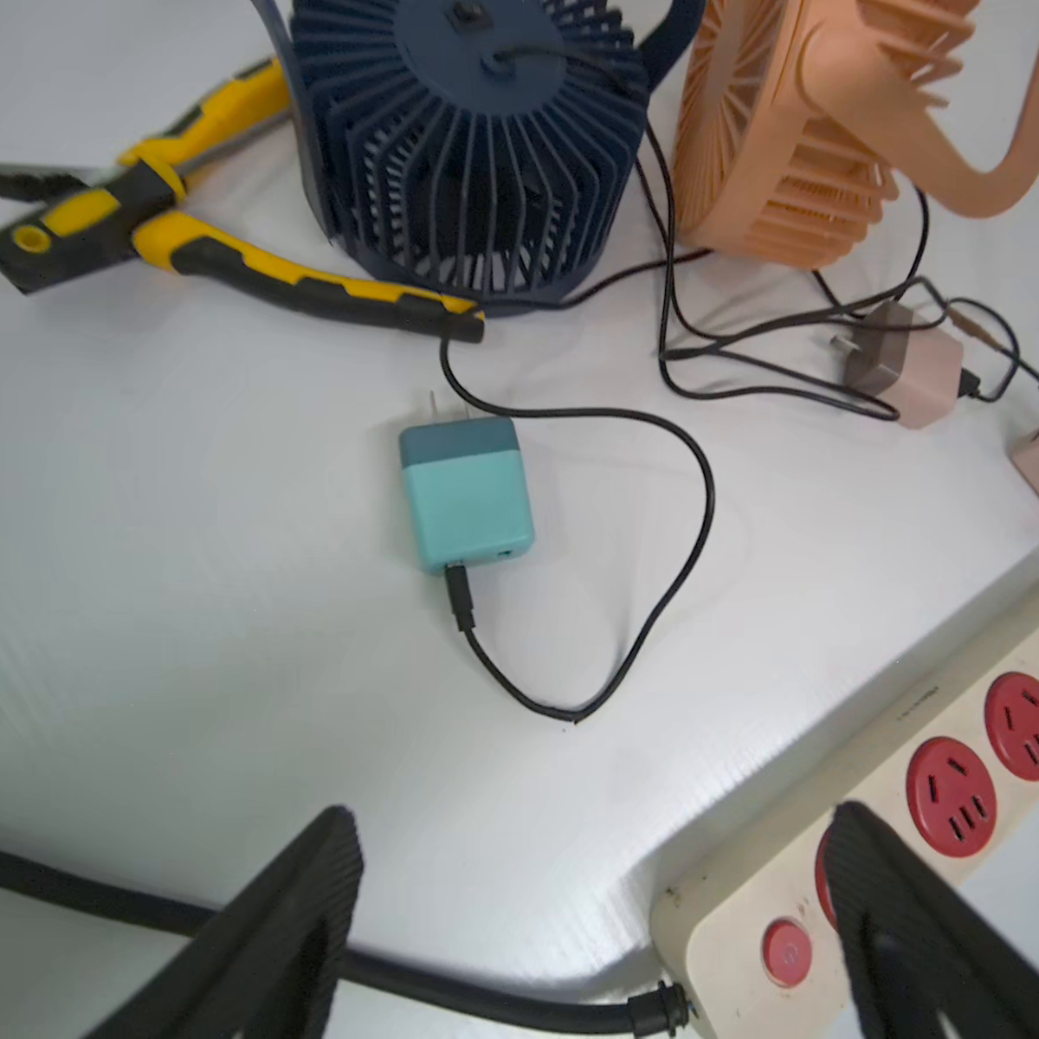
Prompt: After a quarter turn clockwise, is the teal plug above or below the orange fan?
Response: above

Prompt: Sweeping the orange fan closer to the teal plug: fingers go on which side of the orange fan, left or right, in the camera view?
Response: right

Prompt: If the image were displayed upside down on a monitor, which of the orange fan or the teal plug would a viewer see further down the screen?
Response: the orange fan

